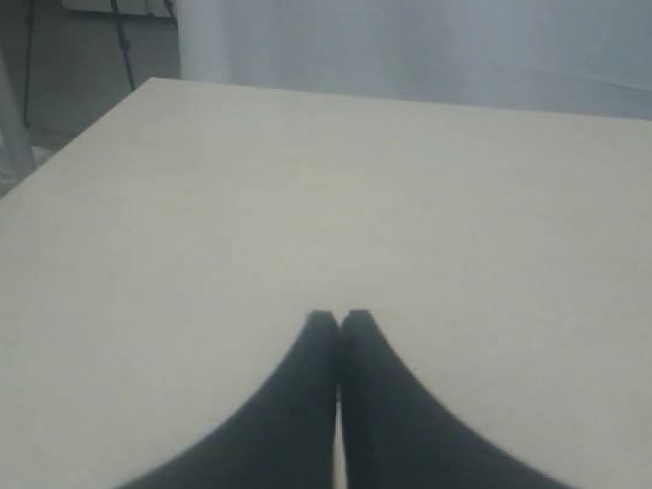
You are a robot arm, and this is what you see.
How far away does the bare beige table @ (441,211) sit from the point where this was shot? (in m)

0.476 meters

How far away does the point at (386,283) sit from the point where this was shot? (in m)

0.407 meters

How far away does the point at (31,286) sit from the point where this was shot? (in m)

0.407 meters

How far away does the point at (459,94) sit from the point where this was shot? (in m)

0.912 meters

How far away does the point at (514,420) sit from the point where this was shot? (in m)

0.316 meters

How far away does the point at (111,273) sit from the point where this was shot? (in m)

0.418 meters

